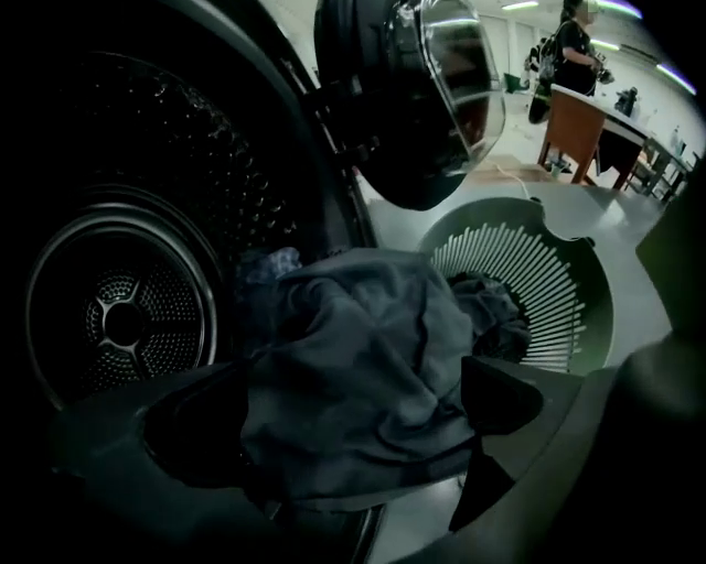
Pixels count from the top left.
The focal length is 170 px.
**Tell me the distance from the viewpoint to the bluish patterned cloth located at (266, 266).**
Roughly 26.9 cm from the viewpoint.

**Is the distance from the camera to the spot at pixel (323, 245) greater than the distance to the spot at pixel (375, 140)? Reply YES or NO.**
YES.

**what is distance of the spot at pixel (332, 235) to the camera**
The depth is 19.8 cm.

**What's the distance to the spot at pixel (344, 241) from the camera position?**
Maybe 19.9 cm.

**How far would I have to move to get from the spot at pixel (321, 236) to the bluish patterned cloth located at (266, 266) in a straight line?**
approx 13.4 cm

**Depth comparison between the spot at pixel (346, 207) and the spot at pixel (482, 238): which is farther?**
The spot at pixel (482, 238) lies farther out.

